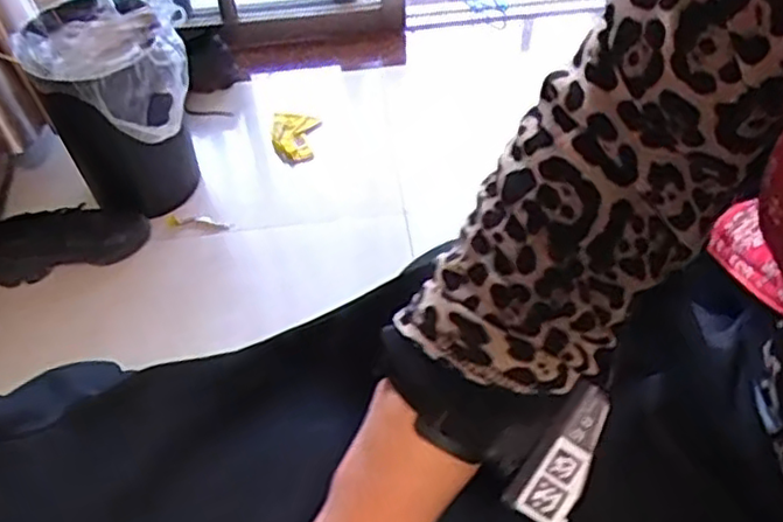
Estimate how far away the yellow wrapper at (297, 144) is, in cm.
141.4
